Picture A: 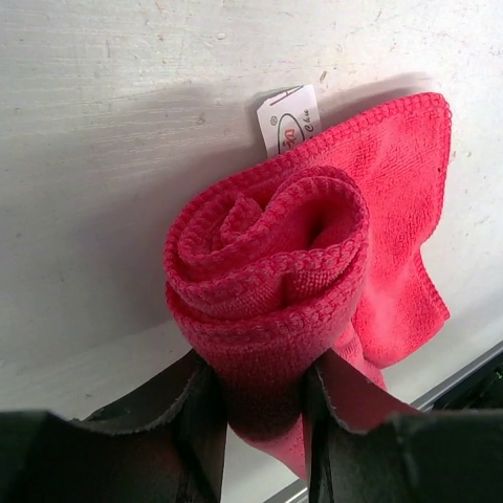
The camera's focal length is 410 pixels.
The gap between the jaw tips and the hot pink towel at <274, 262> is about 0.060 meters.
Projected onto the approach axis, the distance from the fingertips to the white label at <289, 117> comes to 0.041 meters.
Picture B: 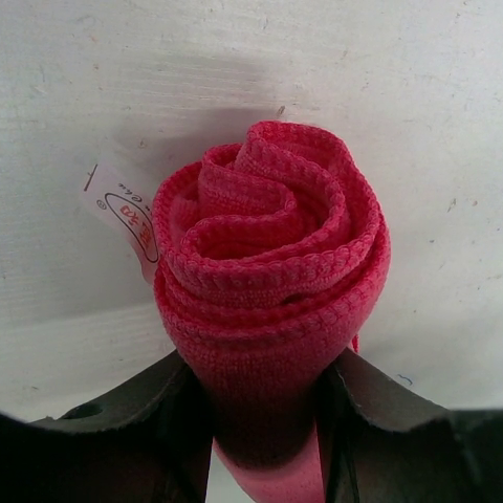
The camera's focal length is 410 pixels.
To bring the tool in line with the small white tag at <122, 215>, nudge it left.
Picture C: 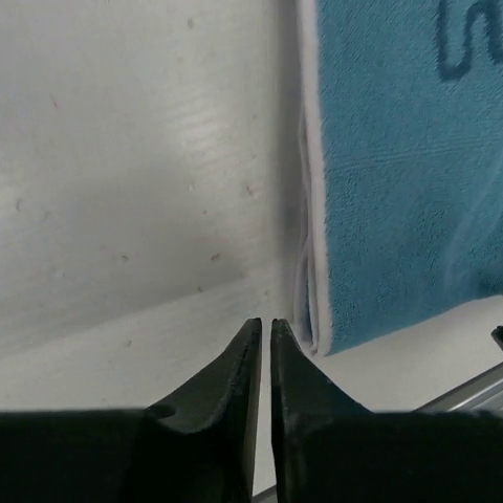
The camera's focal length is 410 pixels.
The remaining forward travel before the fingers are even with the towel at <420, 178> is 0.042 meters.
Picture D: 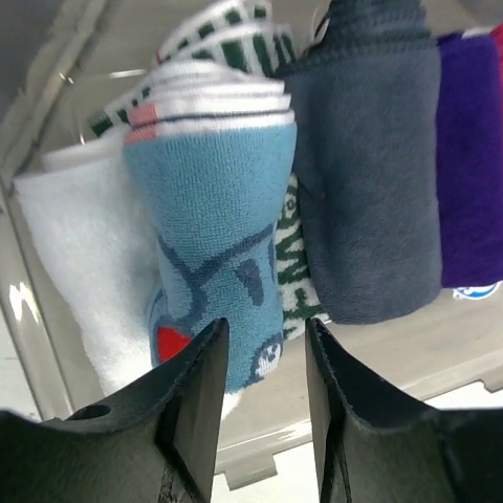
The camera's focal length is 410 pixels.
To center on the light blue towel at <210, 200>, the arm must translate left.
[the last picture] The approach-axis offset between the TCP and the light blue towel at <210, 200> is 0.044 meters.
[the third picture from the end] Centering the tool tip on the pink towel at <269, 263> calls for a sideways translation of 0.003 meters right.
